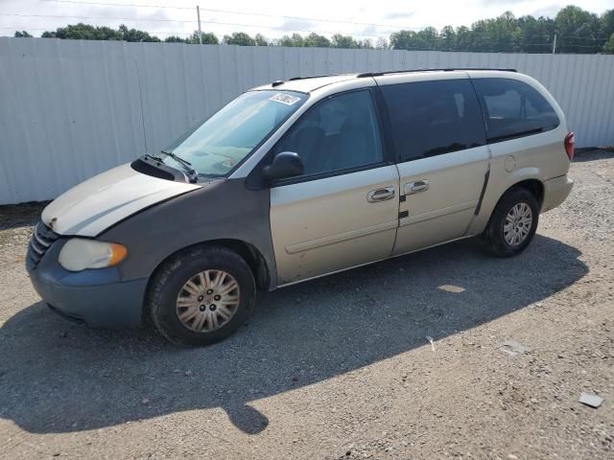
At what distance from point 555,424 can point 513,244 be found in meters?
2.73

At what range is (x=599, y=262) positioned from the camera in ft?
16.7

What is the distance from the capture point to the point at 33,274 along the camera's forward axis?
3.48m

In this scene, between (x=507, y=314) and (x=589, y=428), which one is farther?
(x=507, y=314)

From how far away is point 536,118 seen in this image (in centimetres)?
509

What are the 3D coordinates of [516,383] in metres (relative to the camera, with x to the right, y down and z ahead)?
(1.36, 1.00, 3.14)

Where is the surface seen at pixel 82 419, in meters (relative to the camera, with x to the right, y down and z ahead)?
(-1.35, 1.14, 2.91)

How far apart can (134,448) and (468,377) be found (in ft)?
6.93

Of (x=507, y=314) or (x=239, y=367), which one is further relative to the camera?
(x=507, y=314)

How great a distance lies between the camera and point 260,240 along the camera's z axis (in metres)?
3.70

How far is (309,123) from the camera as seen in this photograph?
12.7ft

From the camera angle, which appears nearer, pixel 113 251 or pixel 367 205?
pixel 113 251

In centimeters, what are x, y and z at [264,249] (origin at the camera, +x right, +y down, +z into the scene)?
(-33, 15, 373)

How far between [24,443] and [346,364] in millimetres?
2001

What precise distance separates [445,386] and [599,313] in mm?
1785

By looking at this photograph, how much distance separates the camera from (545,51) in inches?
2591

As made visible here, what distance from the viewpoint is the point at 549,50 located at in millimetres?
64188

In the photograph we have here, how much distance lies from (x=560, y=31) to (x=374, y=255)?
91395 millimetres

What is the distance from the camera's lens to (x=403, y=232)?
14.2 ft

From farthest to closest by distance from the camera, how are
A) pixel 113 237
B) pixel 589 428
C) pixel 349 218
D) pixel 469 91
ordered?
pixel 469 91, pixel 349 218, pixel 113 237, pixel 589 428

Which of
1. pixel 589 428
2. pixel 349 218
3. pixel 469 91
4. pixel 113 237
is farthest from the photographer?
pixel 469 91

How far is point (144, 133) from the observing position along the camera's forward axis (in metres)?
8.07

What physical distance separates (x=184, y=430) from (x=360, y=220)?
2097 millimetres
